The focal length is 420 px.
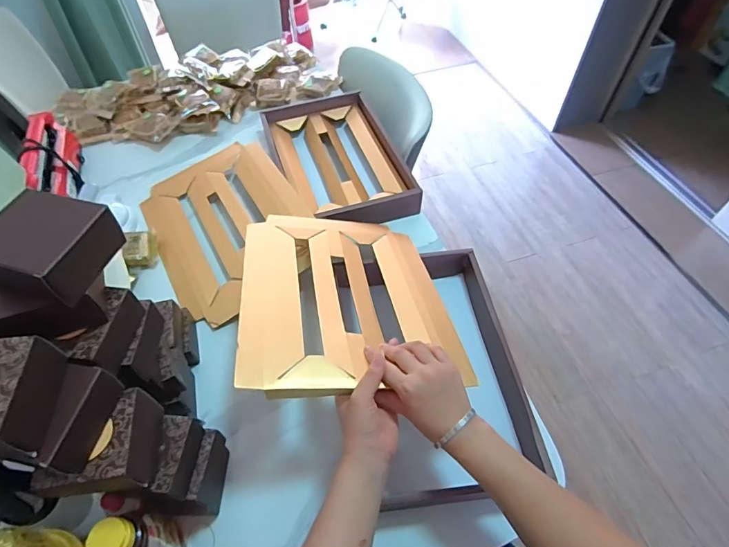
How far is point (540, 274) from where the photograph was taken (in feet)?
5.466

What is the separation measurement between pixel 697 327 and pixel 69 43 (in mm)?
2505

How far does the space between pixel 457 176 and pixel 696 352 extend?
3.918 ft

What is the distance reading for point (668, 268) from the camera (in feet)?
5.489

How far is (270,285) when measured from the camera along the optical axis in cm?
57.8

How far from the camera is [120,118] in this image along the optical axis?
105.6cm

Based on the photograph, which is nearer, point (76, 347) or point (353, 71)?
point (76, 347)

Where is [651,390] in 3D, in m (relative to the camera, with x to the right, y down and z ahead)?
(0.923, 0.381, 1.346)

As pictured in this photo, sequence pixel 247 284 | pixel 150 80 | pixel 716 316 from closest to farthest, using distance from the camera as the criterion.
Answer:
1. pixel 247 284
2. pixel 150 80
3. pixel 716 316

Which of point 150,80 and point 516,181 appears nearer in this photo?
point 150,80

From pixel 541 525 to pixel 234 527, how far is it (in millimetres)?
383

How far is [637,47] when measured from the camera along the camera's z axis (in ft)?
6.718

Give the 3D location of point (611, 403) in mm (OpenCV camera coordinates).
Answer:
(793, 421, 1333)

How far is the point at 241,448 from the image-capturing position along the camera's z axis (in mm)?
583

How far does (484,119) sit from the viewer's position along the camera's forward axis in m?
2.175

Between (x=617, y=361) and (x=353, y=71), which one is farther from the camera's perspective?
(x=617, y=361)

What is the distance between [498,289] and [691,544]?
3.135 feet

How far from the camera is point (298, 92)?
3.650 ft

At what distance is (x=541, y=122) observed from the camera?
2.266 metres

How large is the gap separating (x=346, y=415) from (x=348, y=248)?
0.321m

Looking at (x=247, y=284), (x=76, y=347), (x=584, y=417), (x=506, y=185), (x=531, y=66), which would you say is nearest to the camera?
(x=76, y=347)

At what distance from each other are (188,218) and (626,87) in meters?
2.261

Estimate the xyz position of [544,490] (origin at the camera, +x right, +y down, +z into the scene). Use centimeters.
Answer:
(17.8, 21.6, 40.1)
